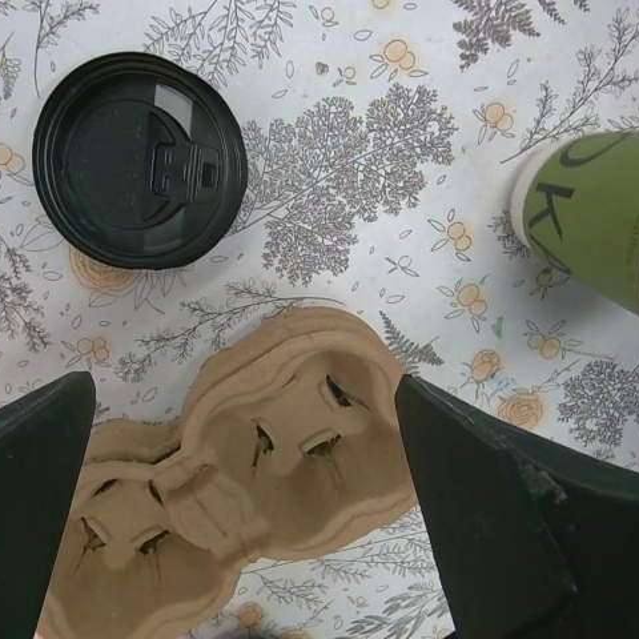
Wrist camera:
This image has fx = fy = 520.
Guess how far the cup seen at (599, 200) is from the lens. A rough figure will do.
I'd say 8 in.

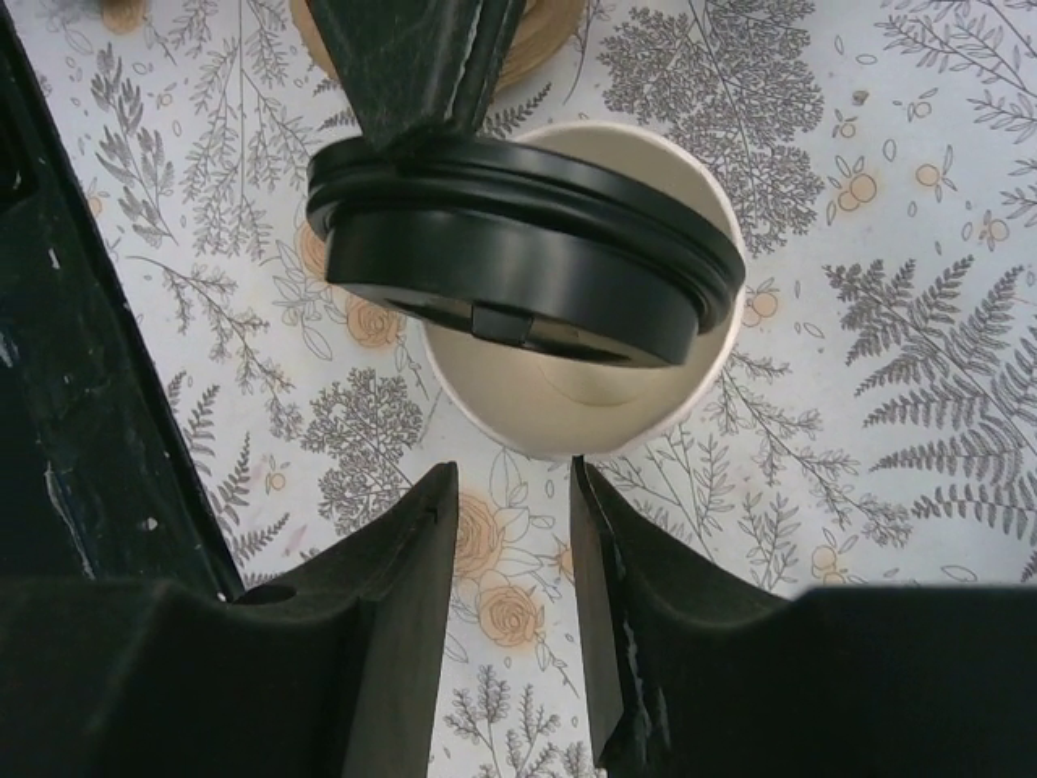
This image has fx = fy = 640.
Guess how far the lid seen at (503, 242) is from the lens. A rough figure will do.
I'd say 4 in.

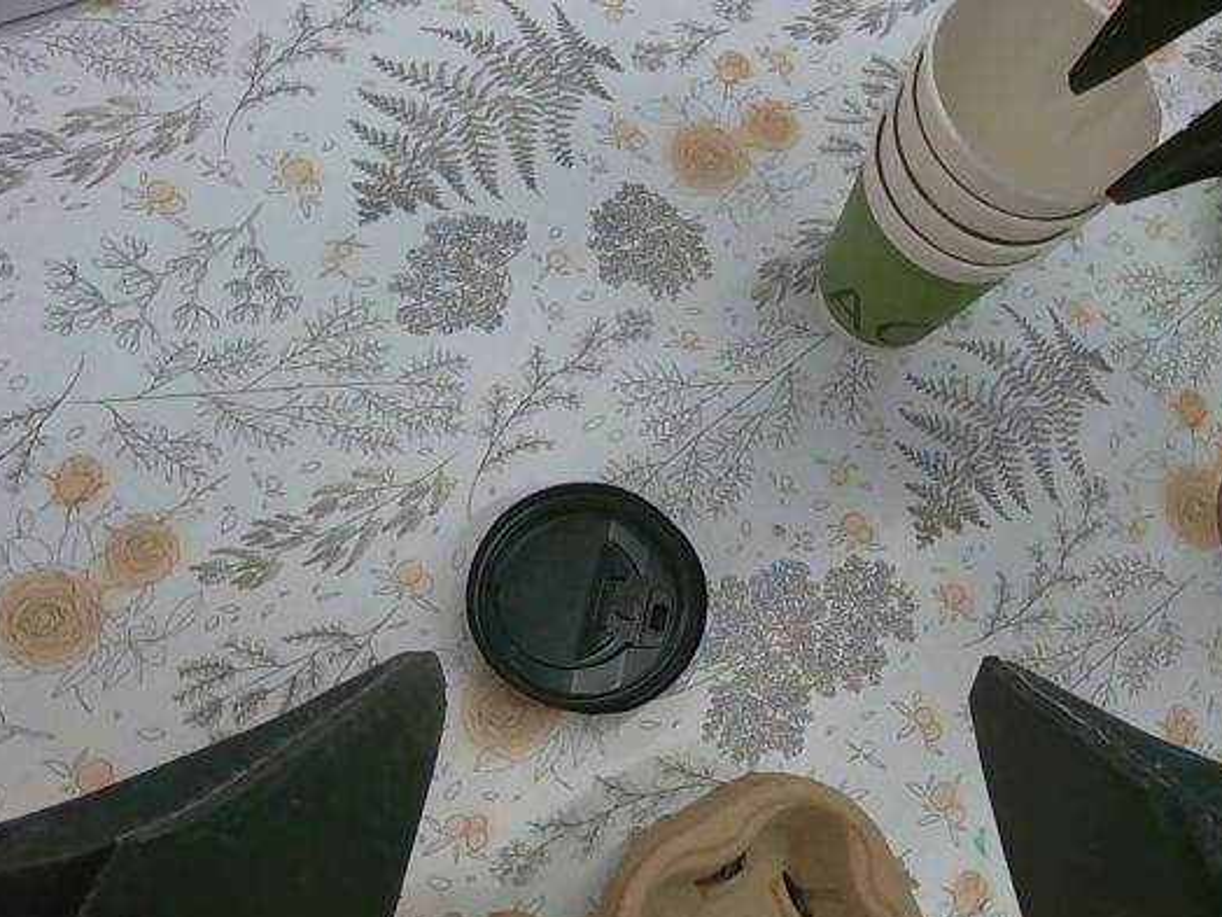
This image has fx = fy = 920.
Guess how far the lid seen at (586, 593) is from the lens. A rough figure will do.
I'd say 15 in.

